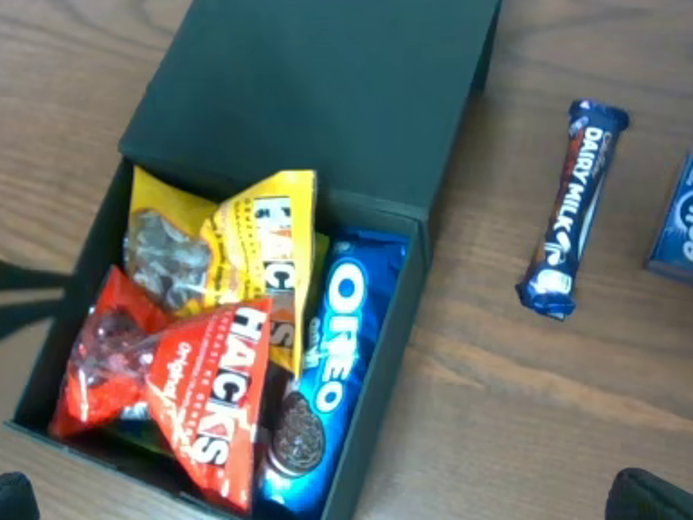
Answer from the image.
What side-to-side motion aligns the claw with the blue Eclipse box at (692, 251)? Measure in cm. Answer in JSON. Use signs: + is left.
Answer:
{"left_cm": -21.6}
What side-to-side motion aligns the claw with the Oreo pack at (364, 258)? Measure in cm. Answer in JSON. Count left as positive.
Answer:
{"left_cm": -2.8}
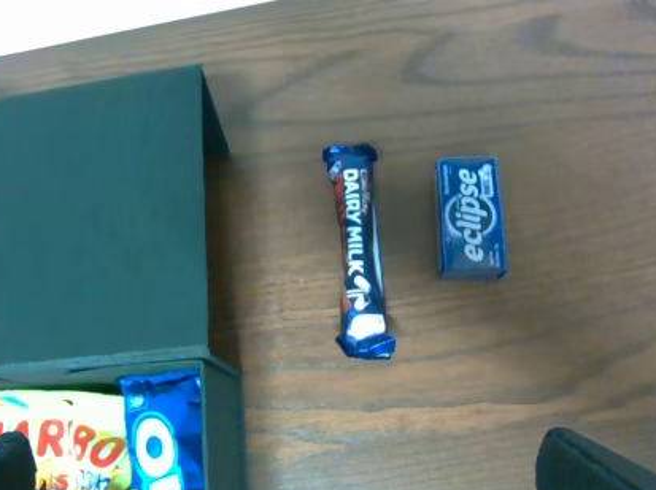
What side-to-side motion aligns the claw with the gummy bag at (69, 421)? Measure in cm. Answer in JSON. Positive means left.
Answer:
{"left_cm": 12.8}
What side-to-side motion aligns the claw with the lid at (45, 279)? Measure in cm. Answer in JSON. Count left as positive.
Answer:
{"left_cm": 13.1}
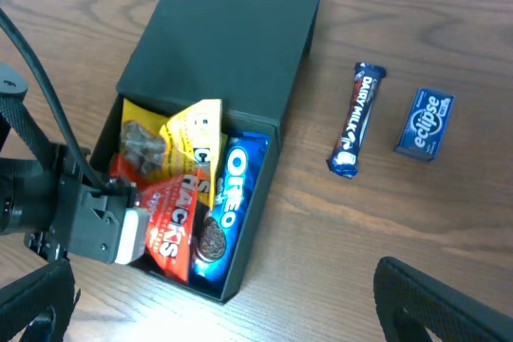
What side-to-side motion aligns the claw with the blue Eclipse box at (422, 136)? Measure in cm. Answer in JSON. Use signs: + is left.
Answer:
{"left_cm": -22.0}
